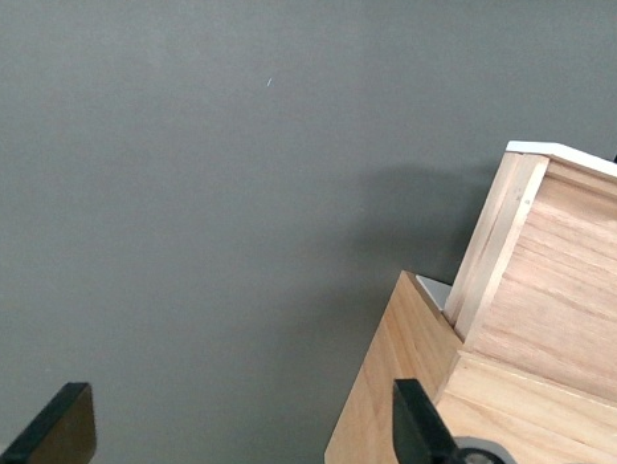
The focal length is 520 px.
I can touch the box at column 380, row 452 with my fingertips by moving 0.103 metres to the right, 0.175 metres down and 0.288 metres forward.
To bring the tool in line with the drawer at column 567, row 294, nudge it right.
Counting only the direction the gripper points, the drawer at column 567, row 294 is ahead of the jaw tips by 0.290 metres.
